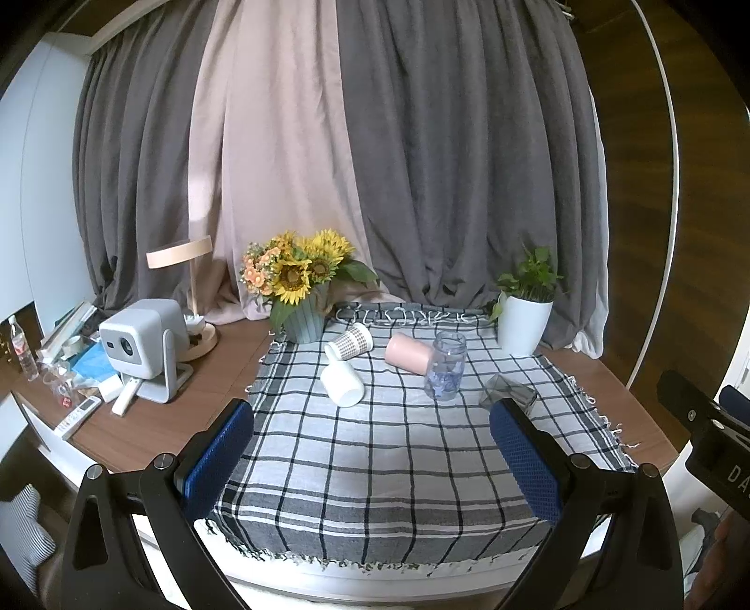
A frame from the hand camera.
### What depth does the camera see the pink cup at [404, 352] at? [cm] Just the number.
59

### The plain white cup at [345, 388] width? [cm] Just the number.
6

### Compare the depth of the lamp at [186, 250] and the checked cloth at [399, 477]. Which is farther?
lamp

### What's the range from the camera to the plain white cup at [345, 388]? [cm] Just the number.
48

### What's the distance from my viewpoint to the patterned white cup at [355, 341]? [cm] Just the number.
64

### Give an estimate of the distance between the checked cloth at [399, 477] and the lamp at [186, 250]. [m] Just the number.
0.61

